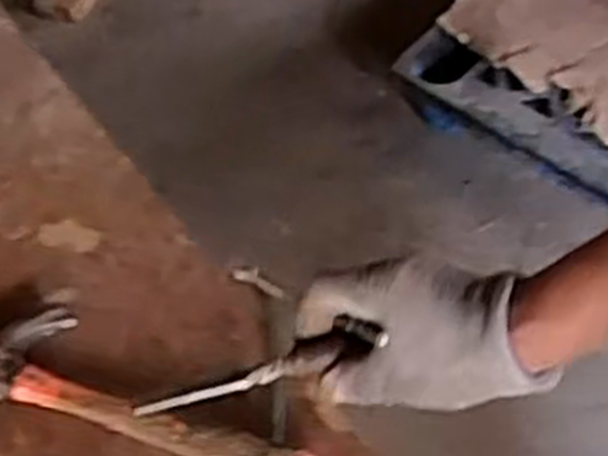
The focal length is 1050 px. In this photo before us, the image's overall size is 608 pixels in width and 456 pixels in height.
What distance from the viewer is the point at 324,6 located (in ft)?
7.27

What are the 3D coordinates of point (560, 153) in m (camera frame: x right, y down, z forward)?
(0.406, -0.118, 1.646)

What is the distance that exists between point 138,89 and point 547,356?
1.55m

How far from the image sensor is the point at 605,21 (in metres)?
1.78

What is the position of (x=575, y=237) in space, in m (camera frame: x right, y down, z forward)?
(0.452, 0.015, 1.724)

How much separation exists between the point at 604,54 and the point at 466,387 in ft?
4.27

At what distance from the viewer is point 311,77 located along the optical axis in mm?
2099

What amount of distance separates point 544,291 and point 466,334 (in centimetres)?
4.9

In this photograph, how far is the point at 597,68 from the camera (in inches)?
67.83

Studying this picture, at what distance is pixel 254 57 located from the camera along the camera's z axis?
211.4cm

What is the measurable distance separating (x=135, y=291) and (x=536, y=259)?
2.969 feet

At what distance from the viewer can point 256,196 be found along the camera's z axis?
1.85 meters

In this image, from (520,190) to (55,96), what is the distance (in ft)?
3.07

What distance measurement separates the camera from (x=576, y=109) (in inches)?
67.86

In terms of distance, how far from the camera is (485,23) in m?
1.84

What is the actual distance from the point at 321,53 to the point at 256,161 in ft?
1.11

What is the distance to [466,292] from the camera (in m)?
0.58

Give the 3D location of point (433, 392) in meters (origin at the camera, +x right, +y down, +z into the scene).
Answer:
(0.071, 0.091, 0.574)
